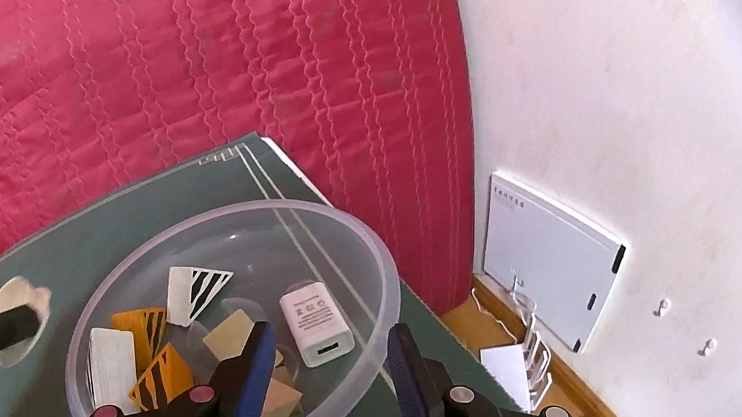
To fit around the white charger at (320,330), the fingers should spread 2.9 centimeters.
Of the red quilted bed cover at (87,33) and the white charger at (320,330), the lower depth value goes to the white charger.
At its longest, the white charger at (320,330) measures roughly 4.6 centimeters.
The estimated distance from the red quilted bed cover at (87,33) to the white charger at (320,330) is 60.7 centimeters.
